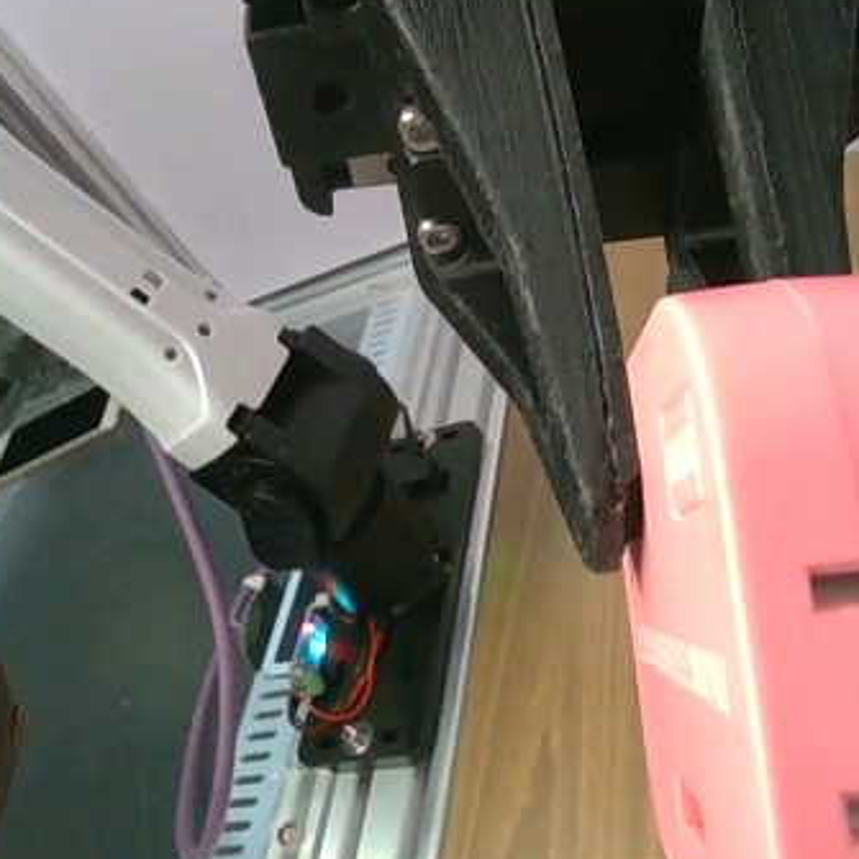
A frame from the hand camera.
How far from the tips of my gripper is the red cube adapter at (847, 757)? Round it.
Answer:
5 centimeters.
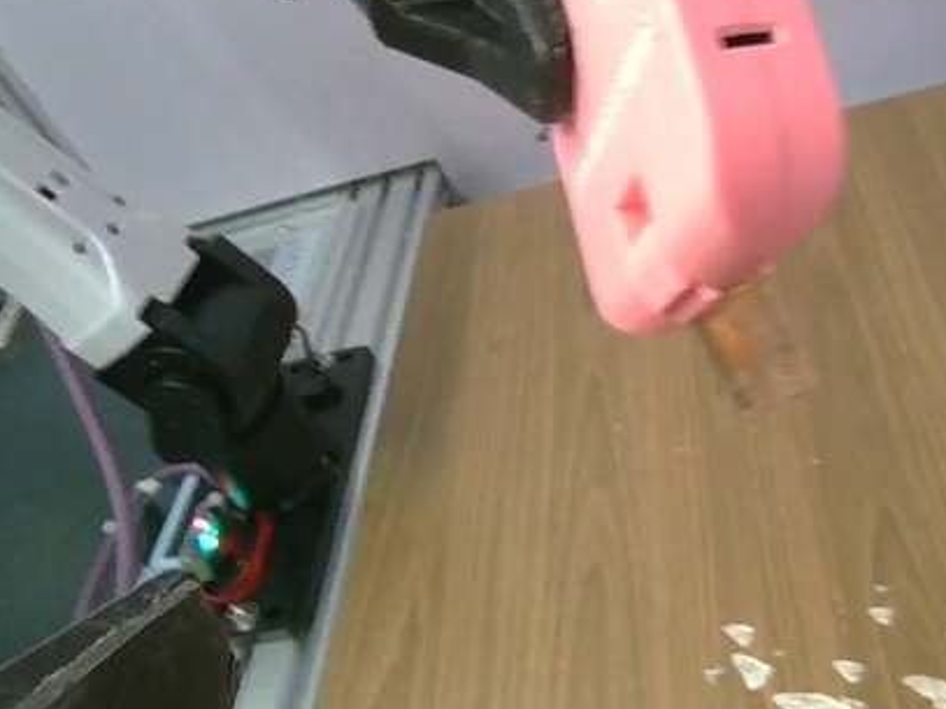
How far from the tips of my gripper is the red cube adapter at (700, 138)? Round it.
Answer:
5 centimeters.
